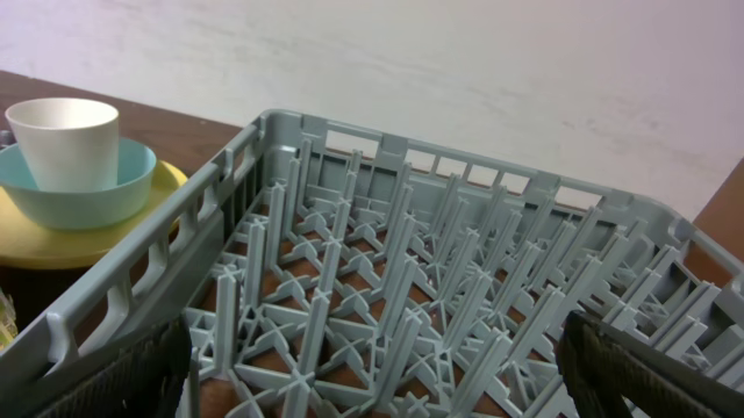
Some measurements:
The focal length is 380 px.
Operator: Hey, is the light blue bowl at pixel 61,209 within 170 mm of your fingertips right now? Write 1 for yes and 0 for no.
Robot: 0
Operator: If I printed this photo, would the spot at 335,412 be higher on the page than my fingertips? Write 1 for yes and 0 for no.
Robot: 0
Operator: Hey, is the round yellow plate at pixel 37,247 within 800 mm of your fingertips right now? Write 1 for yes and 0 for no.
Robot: 1
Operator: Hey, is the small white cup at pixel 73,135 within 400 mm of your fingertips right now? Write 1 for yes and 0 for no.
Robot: 1
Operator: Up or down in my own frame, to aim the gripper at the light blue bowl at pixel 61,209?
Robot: down
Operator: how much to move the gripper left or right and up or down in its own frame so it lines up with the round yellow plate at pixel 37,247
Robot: left: 265 mm; down: 82 mm
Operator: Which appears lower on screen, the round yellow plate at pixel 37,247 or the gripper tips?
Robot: the gripper tips
